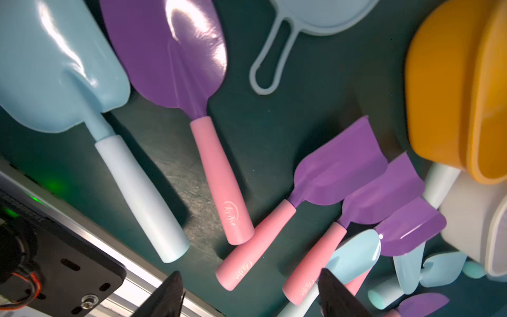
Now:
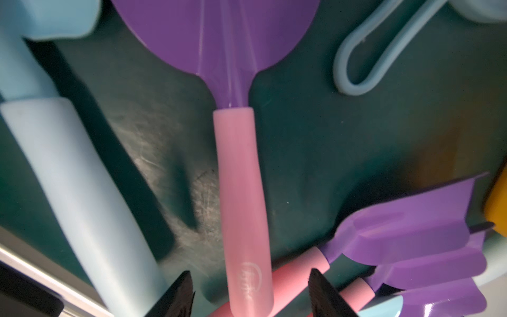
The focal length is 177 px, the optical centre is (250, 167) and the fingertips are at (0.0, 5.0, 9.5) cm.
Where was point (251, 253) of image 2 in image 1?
[227, 196]
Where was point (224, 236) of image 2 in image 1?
[212, 194]
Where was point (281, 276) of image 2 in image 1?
[263, 224]
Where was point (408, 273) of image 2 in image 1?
[371, 208]
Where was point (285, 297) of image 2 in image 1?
[269, 234]
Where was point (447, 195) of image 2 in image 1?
[355, 135]
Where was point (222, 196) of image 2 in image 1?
[205, 169]
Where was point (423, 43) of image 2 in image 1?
[299, 55]
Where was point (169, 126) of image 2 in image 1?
[170, 138]
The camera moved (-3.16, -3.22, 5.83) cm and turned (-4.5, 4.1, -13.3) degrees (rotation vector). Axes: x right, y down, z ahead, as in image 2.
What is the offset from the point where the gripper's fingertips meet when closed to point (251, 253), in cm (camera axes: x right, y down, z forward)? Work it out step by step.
Match in image 1: (227, 196)
Lens distortion: small
Without the rotation = (227, 196) rotated by (4.5, -4.1, 13.3) degrees = (210, 175)
Shift in y = 175 - 253 = -78 px
Pixels from centre = 175 - 167 = 8 px
Depth = (focal length * move down - pixels from centre * move ahead) / shift = (177 * (-3.22) - 8 * 5.83) / (-78) = (-569.94 - 46.64) / (-78) = -616.58 / (-78) = 7.9 cm
Right of the camera ≈ 0.0 cm
Down from the camera ≈ 3.5 cm
From the fingertips = (right, down, depth) - fingertips = (0.0, 3.5, 7.9) - (0.0, 5.0, 9.5) = (0.0, -1.5, -1.6) cm
Between the fingers? no
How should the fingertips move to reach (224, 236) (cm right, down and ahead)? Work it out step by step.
Match in image 1: (212, 194)
Lens distortion: small
Without the rotation = (212, 194) rotated by (4.5, -4.1, 13.3) degrees = (195, 169)
Shift in y = 169 - 236 = -67 px
Pixels from centre = 169 - 167 = 2 px
Depth = (focal length * move down - pixels from centre * move ahead) / shift = (177 * (-3.22) - 2 * 5.83) / (-67) = (-569.94 - 11.66) / (-67) = -581.6 / (-67) = 8.7 cm
Right of the camera ≈ -1.3 cm
Down from the camera ≈ 3.1 cm
From the fingertips = (right, down, depth) - fingertips = (-1.3, 3.1, 8.7) - (0.0, 5.0, 9.5) = (-1.3, -1.9, -0.8) cm
Between the fingers? no
